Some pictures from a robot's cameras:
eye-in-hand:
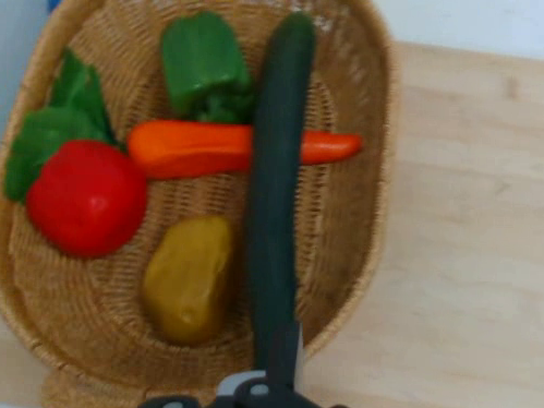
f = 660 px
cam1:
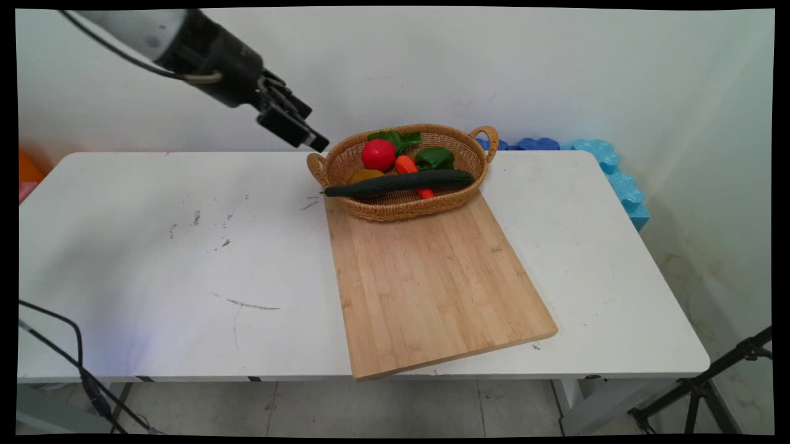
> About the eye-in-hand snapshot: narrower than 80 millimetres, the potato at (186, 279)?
yep
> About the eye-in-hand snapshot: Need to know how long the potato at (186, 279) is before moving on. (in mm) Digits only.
89
